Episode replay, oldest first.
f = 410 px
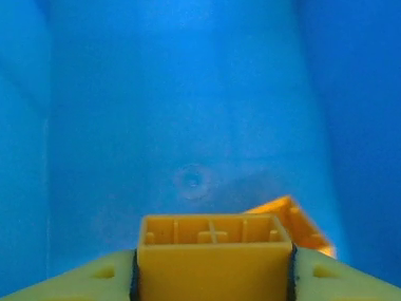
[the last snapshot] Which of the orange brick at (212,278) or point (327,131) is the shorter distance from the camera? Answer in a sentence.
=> From the camera's viewpoint, the closer of the orange brick at (212,278) and point (327,131) is the orange brick at (212,278).
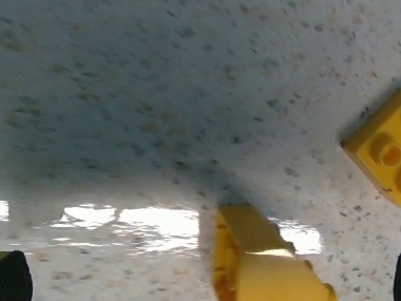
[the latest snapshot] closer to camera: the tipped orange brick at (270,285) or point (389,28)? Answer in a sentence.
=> Comparing the tipped orange brick at (270,285) and point (389,28), the smaller distance from the camera belongs to the tipped orange brick at (270,285).
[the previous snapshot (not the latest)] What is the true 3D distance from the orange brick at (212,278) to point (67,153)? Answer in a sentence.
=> The segment joining the orange brick at (212,278) and point (67,153) has a length of 12.0 centimeters.
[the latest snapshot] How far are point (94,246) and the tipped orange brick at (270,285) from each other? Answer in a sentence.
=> The distance of point (94,246) from the tipped orange brick at (270,285) is about 6.0 centimeters.
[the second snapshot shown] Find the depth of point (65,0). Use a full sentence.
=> The distance between the camera and point (65,0) comes out to 12.1 centimeters.
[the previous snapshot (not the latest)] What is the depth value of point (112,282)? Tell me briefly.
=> Point (112,282) lies at roughly 7.6 centimeters from the camera.
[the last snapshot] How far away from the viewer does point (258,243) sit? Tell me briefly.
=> Measured from the camera, point (258,243) is 11.9 centimeters away.
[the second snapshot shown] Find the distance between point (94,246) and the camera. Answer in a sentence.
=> As far as I can tell, point (94,246) is 14.1 centimeters from the camera.
